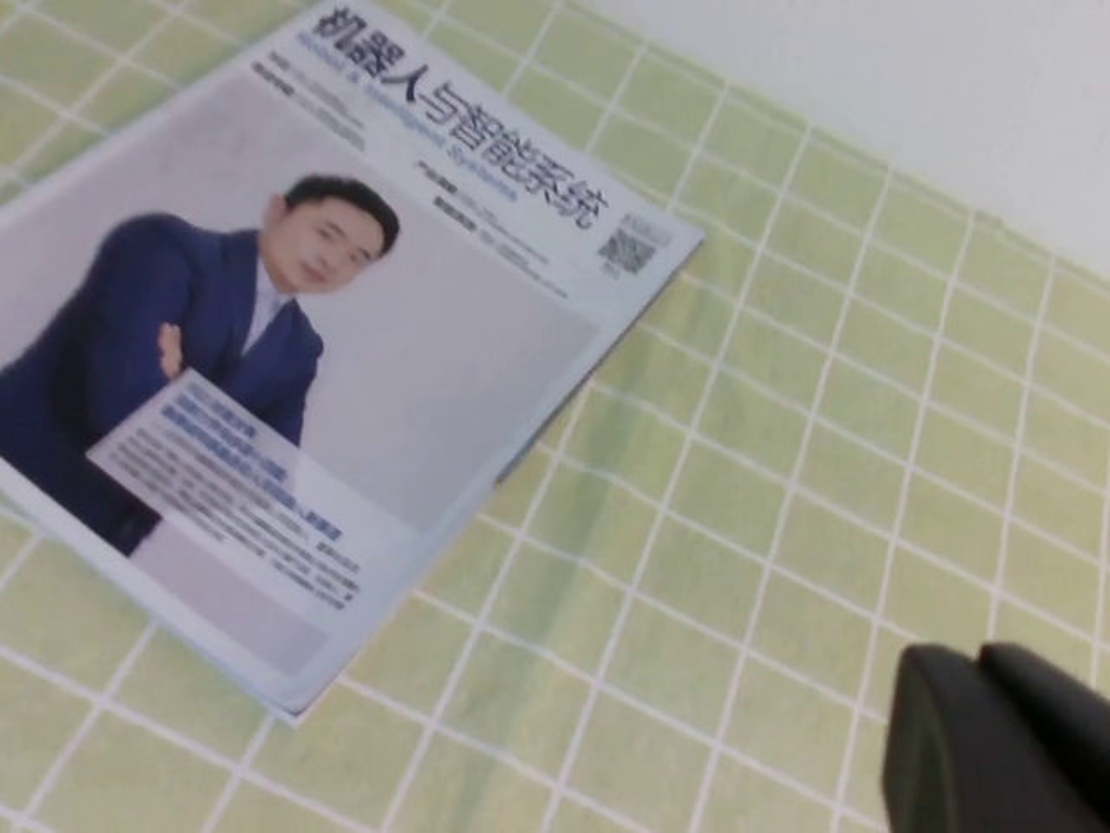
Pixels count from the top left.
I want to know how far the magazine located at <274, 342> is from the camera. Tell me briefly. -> The magazine located at <274, 342> appears at a camera distance of 16 in.
